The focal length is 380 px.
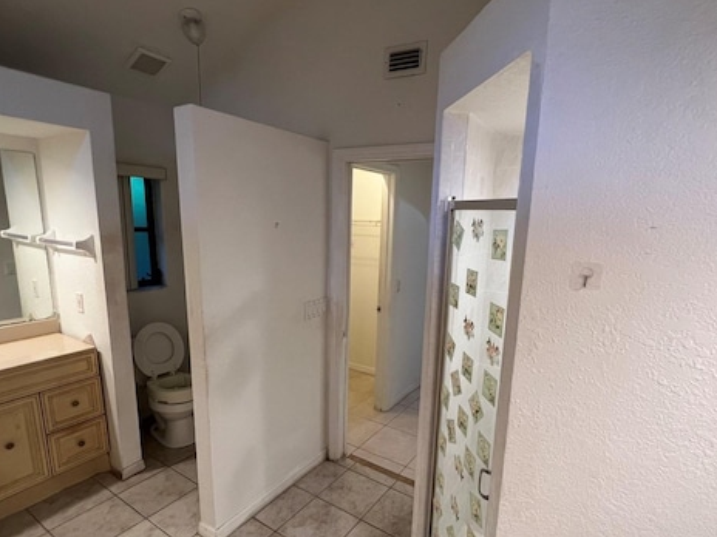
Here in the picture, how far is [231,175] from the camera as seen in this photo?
1776 mm

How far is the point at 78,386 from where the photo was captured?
7.35 ft

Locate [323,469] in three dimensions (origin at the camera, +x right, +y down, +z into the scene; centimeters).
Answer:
(-22, 137, 249)

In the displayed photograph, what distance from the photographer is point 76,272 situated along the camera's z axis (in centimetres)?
236

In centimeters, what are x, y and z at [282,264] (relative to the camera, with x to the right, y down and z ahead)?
(-41, -1, 212)

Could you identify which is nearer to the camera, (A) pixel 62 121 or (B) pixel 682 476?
(B) pixel 682 476

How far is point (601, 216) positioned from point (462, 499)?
1177mm

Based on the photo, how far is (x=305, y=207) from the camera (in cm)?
222

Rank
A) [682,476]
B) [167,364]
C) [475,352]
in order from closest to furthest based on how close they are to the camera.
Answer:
[682,476], [475,352], [167,364]

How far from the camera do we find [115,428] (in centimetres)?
234

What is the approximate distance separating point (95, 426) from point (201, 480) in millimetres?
924

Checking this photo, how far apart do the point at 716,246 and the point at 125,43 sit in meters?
2.85

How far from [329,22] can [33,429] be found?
2.76 m

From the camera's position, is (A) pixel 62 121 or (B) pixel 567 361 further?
(A) pixel 62 121

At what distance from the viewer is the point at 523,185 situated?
0.87m

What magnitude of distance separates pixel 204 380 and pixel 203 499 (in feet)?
2.18

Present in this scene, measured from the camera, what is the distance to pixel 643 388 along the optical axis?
2.45ft

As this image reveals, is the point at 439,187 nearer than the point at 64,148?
Yes

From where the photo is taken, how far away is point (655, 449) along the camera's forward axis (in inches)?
29.3

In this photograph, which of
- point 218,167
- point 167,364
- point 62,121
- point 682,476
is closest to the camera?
point 682,476

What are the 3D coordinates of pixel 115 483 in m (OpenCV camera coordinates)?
(-1.47, 1.32, 2.32)

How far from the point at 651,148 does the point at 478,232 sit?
0.65m

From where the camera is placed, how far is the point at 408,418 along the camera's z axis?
10.2ft
